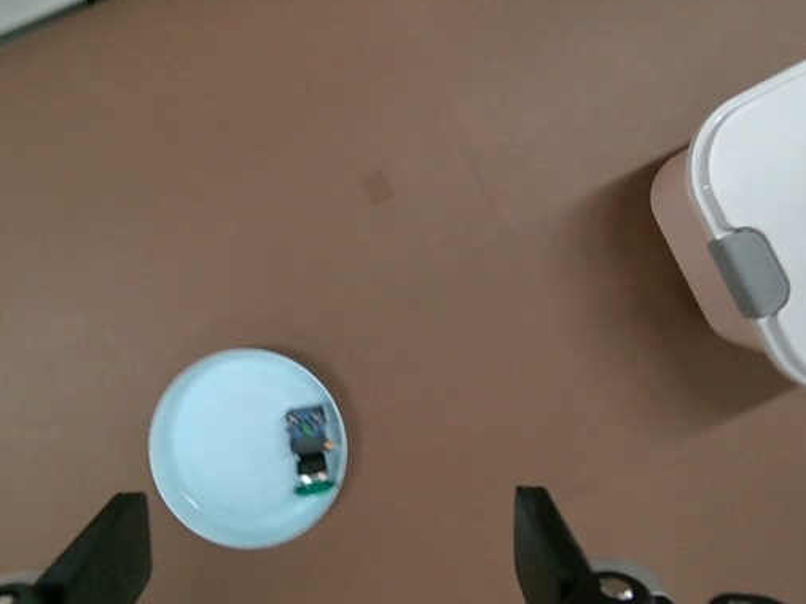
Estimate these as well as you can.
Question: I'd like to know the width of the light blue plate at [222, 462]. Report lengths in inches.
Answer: around 7.3 in

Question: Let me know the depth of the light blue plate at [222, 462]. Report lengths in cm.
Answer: around 59.2 cm

